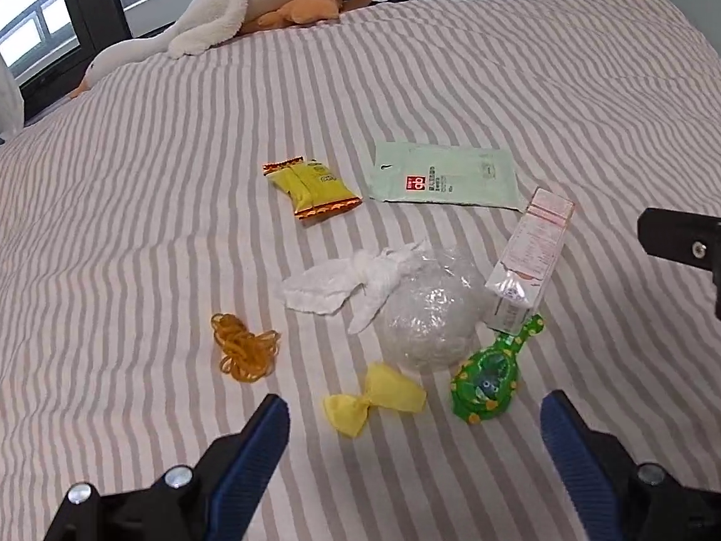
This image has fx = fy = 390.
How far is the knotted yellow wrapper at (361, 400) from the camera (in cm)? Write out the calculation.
Actual size ~ 6.6 cm
Endpoints: (326, 415), (413, 380)
Size in pixels = sqrt((413 - 326)**2 + (415 - 380)**2) = 94 px
Depth = focal length * actual size / size in pixels = 390 * 6.6 / 94 = 27.4 cm
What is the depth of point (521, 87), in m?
0.465
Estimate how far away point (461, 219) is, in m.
0.345
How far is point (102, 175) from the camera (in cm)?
39.8
